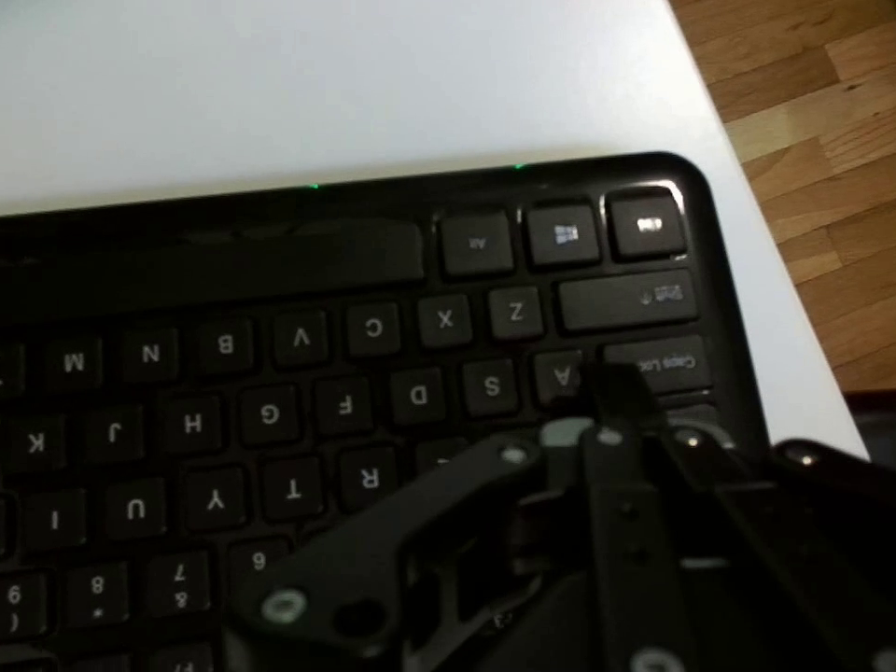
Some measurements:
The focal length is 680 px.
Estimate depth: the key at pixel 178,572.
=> 16.6 cm.
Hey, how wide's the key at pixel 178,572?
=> 1.5 cm.
